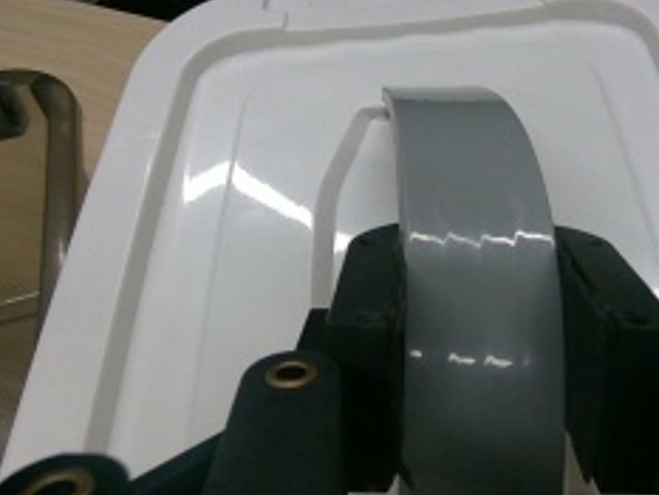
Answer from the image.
(1) Does the camera see the spot at pixel [171, 227] at a greater distance than the spot at pixel [578, 287]? Answer yes or no.
Solution: Yes.
(2) How far does the camera sit from the spot at pixel [439, 462] in cm?
Solution: 8 centimetres.
(3) For the spot at pixel [103, 190] and the spot at pixel [651, 425], which is farther from the camera?
Solution: The spot at pixel [103, 190].
(4) Which is the closer of the two, the spot at pixel [287, 459] or the spot at pixel [468, 35]?
Solution: The spot at pixel [287, 459].
(5) What distance separates the spot at pixel [287, 459] from the spot at pixel [578, 287] in cm?
Solution: 4 centimetres.
(6) How far apart, point to point, are the spot at pixel [439, 462] and the spot at pixel [103, 190] in cm?
Solution: 13 centimetres.
